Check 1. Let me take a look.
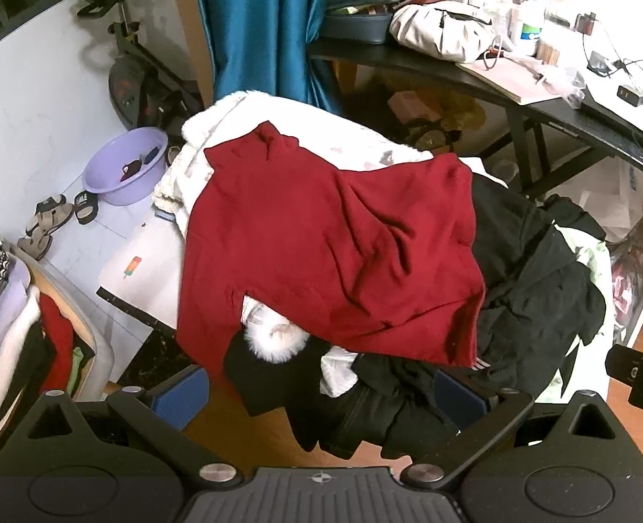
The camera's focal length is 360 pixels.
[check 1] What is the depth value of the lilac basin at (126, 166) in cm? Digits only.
158.4
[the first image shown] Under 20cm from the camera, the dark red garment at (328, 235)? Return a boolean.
false
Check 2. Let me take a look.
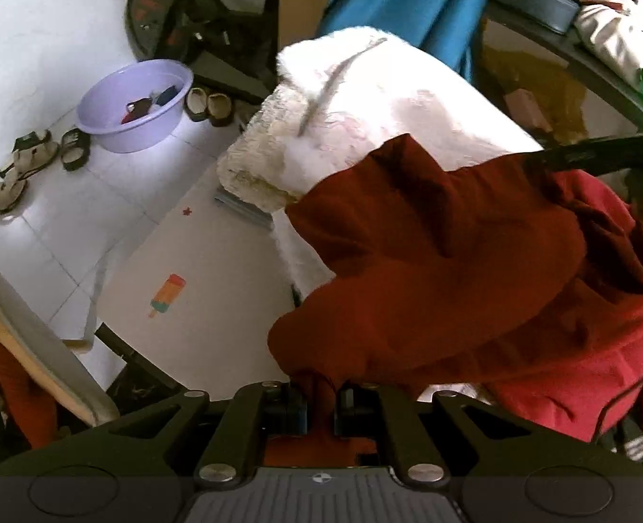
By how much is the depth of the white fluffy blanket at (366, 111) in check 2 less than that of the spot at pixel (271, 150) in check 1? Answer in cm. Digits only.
27.4
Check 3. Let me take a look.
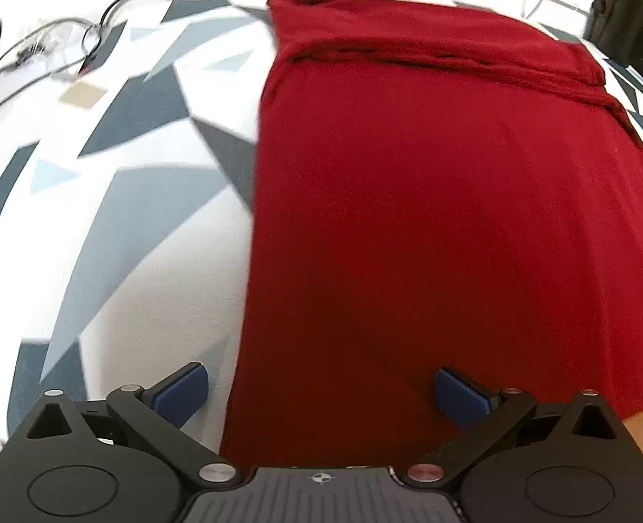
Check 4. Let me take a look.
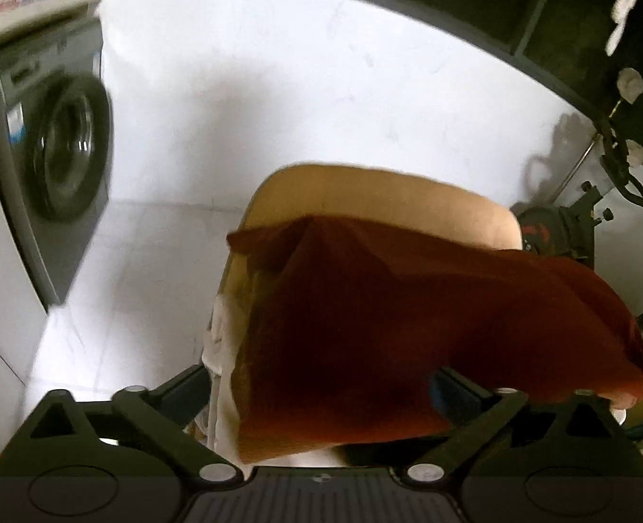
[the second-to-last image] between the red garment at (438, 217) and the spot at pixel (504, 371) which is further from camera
red garment at (438, 217)
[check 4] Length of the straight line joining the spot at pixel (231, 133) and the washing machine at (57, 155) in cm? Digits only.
68.1
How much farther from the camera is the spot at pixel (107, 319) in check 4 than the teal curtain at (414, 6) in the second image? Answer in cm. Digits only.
57.3
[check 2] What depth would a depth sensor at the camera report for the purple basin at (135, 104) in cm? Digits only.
120.6
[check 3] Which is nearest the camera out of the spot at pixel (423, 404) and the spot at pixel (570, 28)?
spot at pixel (423, 404)
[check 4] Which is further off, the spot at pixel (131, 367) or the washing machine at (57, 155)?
spot at pixel (131, 367)
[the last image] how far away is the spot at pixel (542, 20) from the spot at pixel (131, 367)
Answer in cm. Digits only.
204.4
